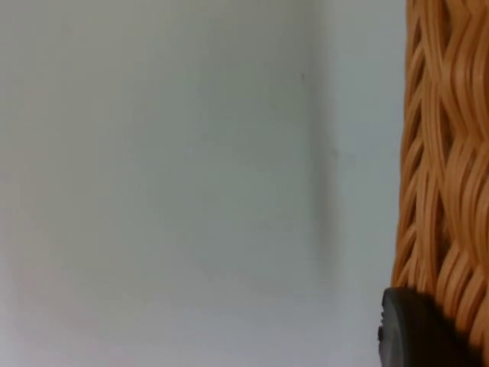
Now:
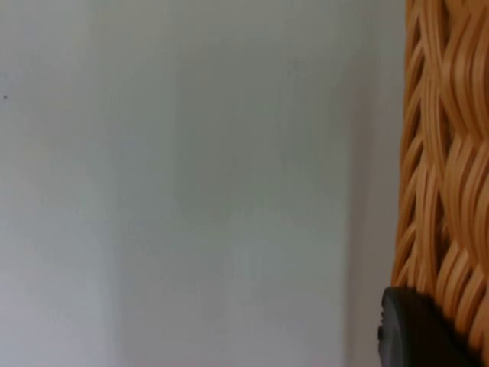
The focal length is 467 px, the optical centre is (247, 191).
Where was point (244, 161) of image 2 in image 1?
[190, 351]
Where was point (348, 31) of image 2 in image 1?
[244, 258]
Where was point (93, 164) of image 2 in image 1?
out of view
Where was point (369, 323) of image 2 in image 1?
out of view
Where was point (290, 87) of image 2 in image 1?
[213, 299]
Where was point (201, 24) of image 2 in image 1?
[152, 280]
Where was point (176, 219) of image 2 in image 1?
out of view
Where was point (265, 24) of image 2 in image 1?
[191, 268]
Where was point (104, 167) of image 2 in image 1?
out of view
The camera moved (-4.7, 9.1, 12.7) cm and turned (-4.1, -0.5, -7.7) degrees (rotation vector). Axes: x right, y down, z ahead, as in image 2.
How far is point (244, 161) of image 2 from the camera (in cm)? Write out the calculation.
Match in image 1: (190, 351)
Lens distortion: small
With the camera's turn undone = (190, 351) rotated by (4.1, 0.5, 7.7) degrees = (177, 306)
Disparity in y = 306 − 161 = 145 px
Pixels from centre = 306 − 191 = 115 px
Depth = (focal length × move down − pixels from centre × move ahead) / disparity = (467 × 9.1 − 115 × 12.7) / 145 = (4249.7 − 1460.5) / 145 = 2789.2 / 145 = 19.2 cm
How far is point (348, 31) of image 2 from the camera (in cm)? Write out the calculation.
Match in image 1: (244, 258)
Lens distortion: small
With the camera's turn undone = (244, 258) rotated by (4.1, 0.5, 7.7) degrees = (241, 224)
Disparity in y = 224 − 31 = 193 px
Pixels from centre = 224 − 191 = 33 px
Depth = (focal length × move down − pixels from centre × move ahead) / disparity = (467 × 9.1 − 33 × 12.7) / 193 = (4249.7 − 419.1) / 193 = 3830.6 / 193 = 19.8 cm
